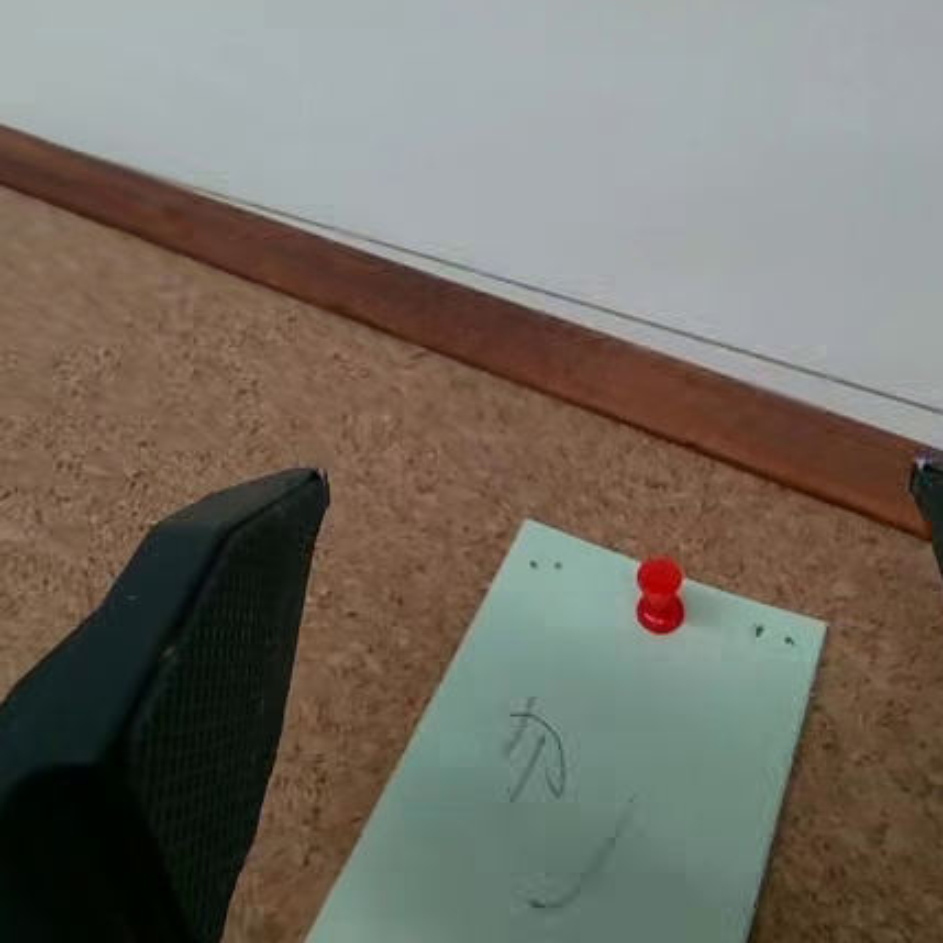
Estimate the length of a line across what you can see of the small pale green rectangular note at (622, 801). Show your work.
Actual size ~ 5.1 cm
Edges: (415, 730), (770, 853)
Size in pixels = sqrt((770 - 415)**2 + (853 - 730)**2) = 376 px
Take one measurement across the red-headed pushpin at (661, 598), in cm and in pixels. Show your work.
Actual size ~ 1.1 cm
Edges: (661, 559), (661, 631)
Size in pixels = 631 - 559 = 72 px
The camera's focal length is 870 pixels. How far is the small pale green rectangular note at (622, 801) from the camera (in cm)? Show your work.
Distance = focal length * actual size / size in pixels = 870 * 5.1 / 376 = 11.8 cm
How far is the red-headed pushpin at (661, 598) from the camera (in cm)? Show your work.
Distance = focal length * actual size / size in pixels = 870 * 1.1 / 72 = 13.3 cm
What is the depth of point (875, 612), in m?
0.135
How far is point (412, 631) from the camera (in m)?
0.136
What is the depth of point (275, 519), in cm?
8.6
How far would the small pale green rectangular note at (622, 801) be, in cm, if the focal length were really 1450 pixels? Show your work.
Distance = focal length * actual size / size in pixels = 1450 * 5.1 / 376 = 19.7 cm
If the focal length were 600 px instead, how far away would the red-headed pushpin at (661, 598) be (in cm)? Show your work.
Distance = focal length * actual size / size in pixels = 600 * 1.1 / 72 = 9.2 cm
